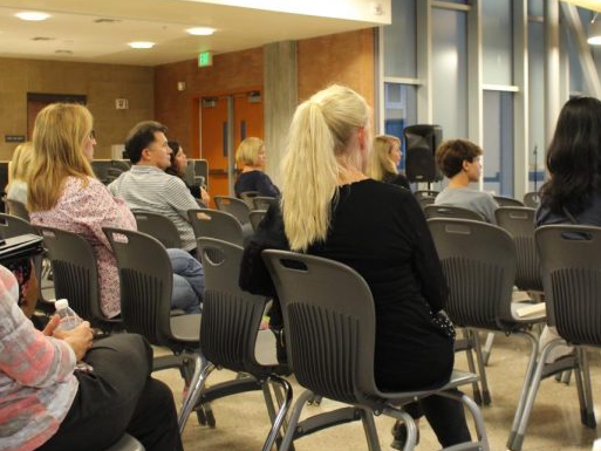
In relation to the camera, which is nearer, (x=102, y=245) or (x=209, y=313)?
(x=209, y=313)

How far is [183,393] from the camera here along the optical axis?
14.4ft

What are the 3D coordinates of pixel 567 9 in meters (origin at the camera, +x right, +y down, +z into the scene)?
(3.94, -3.19, 12.52)

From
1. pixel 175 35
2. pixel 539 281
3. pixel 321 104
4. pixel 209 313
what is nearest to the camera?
pixel 321 104

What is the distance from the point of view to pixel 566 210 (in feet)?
10.8

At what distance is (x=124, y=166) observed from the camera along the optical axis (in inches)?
355

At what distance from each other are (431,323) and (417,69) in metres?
8.85

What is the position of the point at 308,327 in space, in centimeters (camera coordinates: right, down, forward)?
(2, 29, 250)

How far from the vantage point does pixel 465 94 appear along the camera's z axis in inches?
454

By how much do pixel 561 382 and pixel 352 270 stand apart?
2.43 meters

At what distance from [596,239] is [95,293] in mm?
1940

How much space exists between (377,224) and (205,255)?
0.85 meters

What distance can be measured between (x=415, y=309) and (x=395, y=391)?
9.2 inches

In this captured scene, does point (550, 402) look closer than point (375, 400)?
No

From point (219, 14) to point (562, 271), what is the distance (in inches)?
255

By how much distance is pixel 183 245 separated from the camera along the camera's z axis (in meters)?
4.61

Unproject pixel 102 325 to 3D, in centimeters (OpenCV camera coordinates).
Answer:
(-80, 40, 363)

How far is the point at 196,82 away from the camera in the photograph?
44.6ft

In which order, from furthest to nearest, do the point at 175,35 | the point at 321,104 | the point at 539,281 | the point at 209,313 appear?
the point at 175,35 → the point at 539,281 → the point at 209,313 → the point at 321,104

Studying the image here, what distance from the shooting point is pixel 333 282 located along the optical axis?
2355mm

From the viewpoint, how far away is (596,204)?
3188 millimetres

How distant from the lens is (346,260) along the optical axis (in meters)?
2.44
